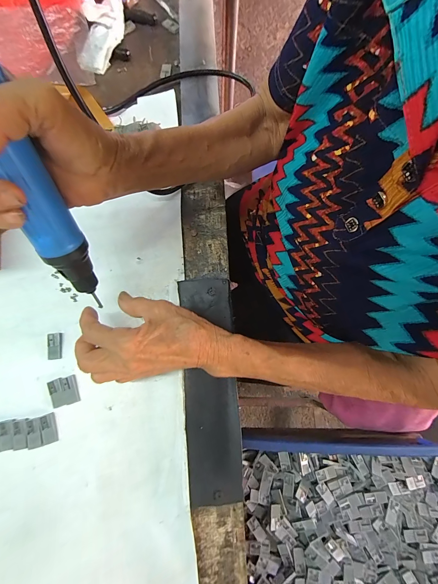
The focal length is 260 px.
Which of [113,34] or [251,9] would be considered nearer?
[113,34]

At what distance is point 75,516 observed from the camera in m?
0.243

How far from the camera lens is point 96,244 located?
307 millimetres

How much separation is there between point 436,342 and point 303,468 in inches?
10.66

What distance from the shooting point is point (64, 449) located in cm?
25.8

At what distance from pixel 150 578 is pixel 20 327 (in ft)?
0.902

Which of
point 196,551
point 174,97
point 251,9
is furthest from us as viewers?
point 251,9

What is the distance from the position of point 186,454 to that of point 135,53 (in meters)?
0.537

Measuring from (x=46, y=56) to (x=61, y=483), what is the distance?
55.2 centimetres

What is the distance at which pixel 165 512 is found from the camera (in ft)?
0.784

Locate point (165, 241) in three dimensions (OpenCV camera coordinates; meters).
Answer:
(-0.062, -0.058, 0.303)

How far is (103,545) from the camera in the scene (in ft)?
0.774

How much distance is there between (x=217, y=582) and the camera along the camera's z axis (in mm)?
229

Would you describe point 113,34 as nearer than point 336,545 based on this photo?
No

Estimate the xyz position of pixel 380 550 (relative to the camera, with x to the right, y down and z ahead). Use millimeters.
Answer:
(208, 333, 335)

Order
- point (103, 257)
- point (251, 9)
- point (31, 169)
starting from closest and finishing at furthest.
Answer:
1. point (31, 169)
2. point (103, 257)
3. point (251, 9)

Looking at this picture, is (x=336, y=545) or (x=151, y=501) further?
(x=336, y=545)

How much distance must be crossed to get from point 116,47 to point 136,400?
0.490 metres

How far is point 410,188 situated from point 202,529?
32.1 cm

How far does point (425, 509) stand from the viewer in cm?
34.9

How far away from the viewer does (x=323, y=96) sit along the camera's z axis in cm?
21.4

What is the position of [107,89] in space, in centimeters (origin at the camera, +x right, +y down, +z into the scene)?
(-16.2, -29.3, 37.7)

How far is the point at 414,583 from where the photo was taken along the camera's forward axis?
0.328 metres
